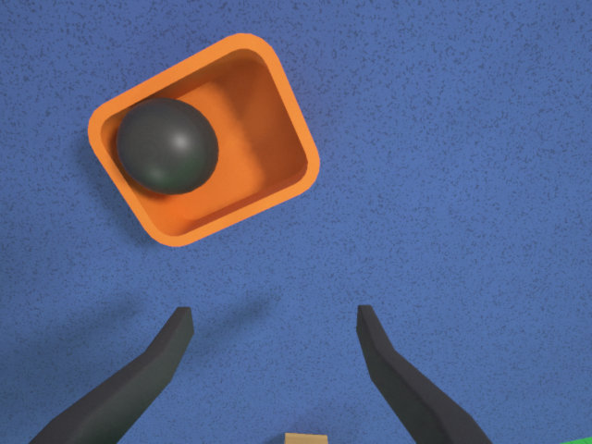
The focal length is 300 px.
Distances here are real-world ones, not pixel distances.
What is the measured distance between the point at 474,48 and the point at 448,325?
0.172 meters

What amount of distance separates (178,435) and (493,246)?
27.6 centimetres

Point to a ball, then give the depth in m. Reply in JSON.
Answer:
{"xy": [167, 146], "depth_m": 0.123}

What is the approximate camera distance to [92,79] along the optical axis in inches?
6.23

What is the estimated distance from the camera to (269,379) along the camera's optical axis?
22.3 cm

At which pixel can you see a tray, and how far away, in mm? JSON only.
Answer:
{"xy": [240, 129], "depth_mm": 164}

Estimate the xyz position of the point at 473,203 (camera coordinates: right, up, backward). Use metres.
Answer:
(0.108, 0.011, -0.181)

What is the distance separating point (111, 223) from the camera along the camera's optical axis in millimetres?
184

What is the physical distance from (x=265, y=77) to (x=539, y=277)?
0.706 feet

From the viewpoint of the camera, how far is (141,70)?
157mm

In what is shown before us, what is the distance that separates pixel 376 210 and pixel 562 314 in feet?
0.511

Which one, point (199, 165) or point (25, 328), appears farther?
point (25, 328)

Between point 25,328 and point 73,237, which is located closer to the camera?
point 73,237

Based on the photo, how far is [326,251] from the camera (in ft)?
0.624

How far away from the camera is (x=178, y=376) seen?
221 millimetres

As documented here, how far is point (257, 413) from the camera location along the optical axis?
0.766 feet

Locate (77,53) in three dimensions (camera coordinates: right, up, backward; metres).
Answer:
(-0.114, 0.088, -0.154)

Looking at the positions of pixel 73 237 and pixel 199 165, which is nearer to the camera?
pixel 199 165

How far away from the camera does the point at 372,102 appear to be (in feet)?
0.533
